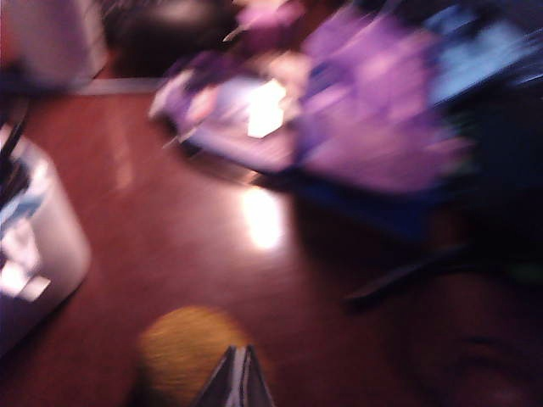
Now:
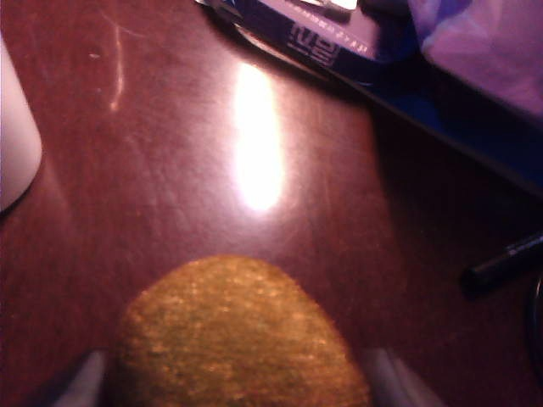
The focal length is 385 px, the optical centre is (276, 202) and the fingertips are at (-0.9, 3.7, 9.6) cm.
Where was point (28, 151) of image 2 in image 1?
[83, 256]
